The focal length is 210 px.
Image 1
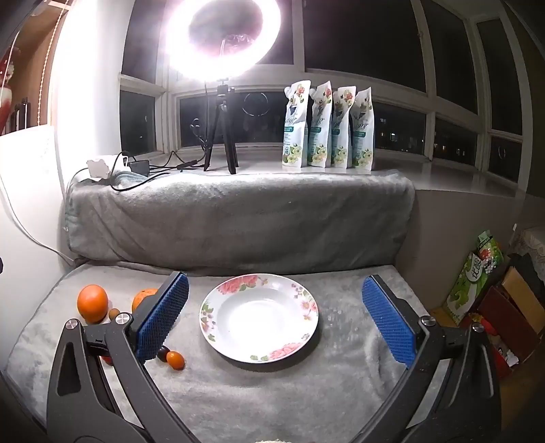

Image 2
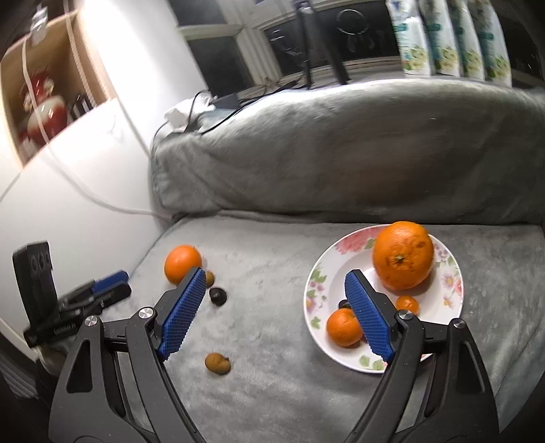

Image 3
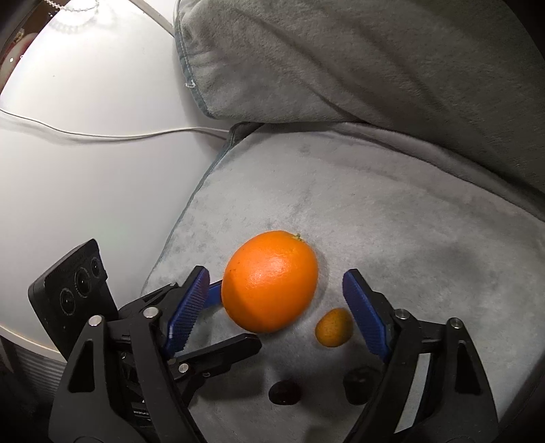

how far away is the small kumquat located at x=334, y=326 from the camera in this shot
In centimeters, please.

About 11.3 cm from the camera.

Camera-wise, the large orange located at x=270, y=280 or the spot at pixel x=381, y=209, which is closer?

The large orange located at x=270, y=280 is closer.

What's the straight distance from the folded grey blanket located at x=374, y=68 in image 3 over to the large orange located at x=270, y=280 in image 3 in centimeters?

It's about 14.7 cm.

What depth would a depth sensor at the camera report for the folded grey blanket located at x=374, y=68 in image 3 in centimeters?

Close to 9.7 cm.

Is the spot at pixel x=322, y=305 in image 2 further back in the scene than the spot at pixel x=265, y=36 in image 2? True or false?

False.

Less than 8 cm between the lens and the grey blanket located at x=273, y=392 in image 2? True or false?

False.

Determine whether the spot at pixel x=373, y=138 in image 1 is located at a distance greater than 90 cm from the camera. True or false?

False.

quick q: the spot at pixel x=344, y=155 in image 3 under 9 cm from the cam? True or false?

False.

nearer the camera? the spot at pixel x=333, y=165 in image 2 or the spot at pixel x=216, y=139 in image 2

The spot at pixel x=333, y=165 in image 2 is nearer the lens.

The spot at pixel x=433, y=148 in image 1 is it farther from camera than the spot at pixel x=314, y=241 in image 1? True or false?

True.

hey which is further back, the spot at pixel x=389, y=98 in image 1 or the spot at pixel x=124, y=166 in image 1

The more distant is the spot at pixel x=389, y=98 in image 1.

